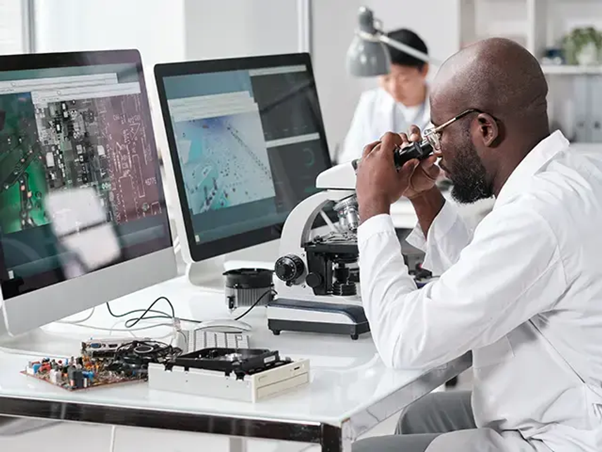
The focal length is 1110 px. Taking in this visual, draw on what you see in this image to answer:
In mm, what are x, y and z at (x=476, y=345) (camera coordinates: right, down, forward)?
(262, 178, 1648)

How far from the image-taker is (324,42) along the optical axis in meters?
5.97

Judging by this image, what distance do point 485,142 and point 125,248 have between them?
0.71m

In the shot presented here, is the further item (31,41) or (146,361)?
(31,41)

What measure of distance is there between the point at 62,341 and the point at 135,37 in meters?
1.86

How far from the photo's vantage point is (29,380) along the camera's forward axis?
5.56ft

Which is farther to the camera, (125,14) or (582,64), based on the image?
(582,64)

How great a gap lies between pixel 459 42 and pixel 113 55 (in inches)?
153

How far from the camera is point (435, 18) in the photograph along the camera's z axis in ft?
19.3

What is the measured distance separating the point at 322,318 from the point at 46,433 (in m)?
0.53

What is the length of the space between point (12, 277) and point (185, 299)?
638 millimetres

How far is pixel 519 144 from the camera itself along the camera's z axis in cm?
177

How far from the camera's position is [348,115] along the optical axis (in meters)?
6.11

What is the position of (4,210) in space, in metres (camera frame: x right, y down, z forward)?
(-0.48, -0.03, 1.78)

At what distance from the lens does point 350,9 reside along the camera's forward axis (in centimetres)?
600

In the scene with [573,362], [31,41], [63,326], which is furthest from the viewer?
[31,41]

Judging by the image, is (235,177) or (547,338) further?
(235,177)

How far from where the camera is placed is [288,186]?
8.41 ft

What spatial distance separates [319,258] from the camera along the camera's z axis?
85.4 inches

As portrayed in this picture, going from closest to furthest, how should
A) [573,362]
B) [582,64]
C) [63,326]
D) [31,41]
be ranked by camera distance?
[573,362] < [63,326] < [31,41] < [582,64]

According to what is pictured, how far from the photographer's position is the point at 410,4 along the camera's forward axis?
19.4 ft

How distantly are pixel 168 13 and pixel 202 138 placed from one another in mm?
1469

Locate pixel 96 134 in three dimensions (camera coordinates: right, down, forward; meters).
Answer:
(-0.37, -0.16, 1.99)
